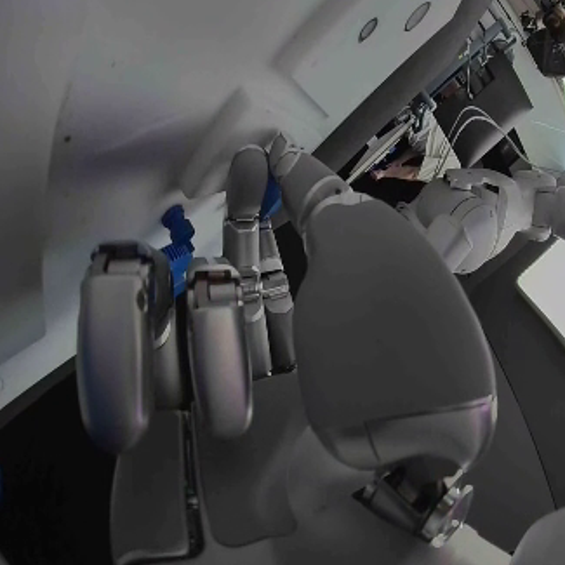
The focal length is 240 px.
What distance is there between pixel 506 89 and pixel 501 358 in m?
1.54

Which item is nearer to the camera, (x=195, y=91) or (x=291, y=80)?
(x=195, y=91)

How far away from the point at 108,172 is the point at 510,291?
2.69 m

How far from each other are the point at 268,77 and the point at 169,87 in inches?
1.79

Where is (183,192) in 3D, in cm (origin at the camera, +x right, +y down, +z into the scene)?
(-5.0, -3.4, 10.8)

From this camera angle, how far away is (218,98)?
0.245ft

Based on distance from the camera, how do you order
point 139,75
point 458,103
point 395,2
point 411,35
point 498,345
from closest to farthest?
1. point 139,75
2. point 395,2
3. point 411,35
4. point 458,103
5. point 498,345

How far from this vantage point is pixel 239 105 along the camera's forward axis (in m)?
0.08

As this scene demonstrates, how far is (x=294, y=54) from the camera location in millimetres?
75

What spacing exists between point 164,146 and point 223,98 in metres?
0.03

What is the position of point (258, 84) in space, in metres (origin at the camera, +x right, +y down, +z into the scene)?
(-0.012, -0.064, 0.082)

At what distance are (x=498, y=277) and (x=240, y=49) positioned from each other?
2884 mm

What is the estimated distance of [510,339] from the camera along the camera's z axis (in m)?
1.32

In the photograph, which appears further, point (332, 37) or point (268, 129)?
point (268, 129)

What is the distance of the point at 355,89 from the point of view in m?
0.15

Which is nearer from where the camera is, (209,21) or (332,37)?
(209,21)

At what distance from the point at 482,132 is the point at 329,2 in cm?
142.4

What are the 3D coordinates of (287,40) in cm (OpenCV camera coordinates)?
(0.0, -7.3, 7.0)

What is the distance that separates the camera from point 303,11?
0.195 feet

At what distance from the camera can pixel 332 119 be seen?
17.1cm

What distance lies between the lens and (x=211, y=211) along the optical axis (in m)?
0.17

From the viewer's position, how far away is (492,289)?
180.0 centimetres

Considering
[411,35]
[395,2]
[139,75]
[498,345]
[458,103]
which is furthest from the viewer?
[498,345]
